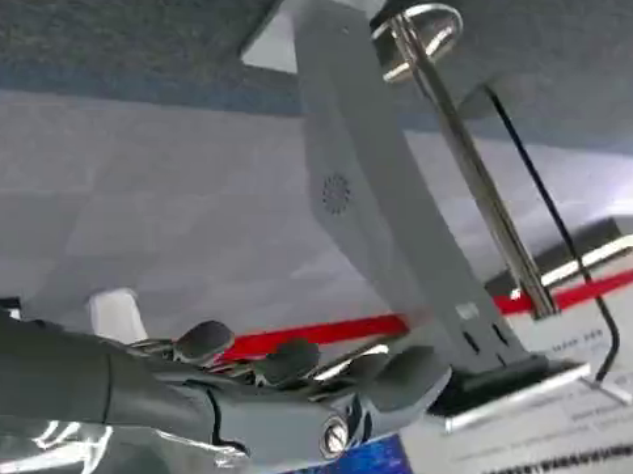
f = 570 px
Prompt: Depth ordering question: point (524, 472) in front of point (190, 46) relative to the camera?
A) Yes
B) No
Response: B

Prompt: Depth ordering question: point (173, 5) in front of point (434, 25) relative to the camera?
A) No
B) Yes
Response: B

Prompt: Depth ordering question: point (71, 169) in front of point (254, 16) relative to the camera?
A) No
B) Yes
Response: A

